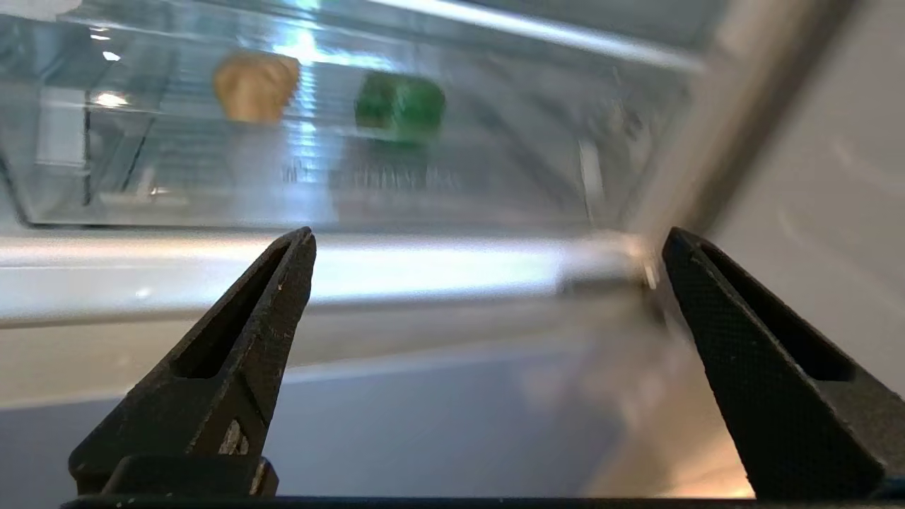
### Can I get the width of the pepper at column 399, row 107?
Options: 5.7cm | 12.0cm
5.7cm

### I'd like to know the distance between the pepper at column 399, row 107 and the drawer at column 177, row 177.
Options: 14.3cm | 28.4cm
14.3cm

### How far off is the potato at column 255, row 85 from whoever took this picture?
Options: 93.8cm | 40.0cm | 26.1cm | 61.2cm
26.1cm

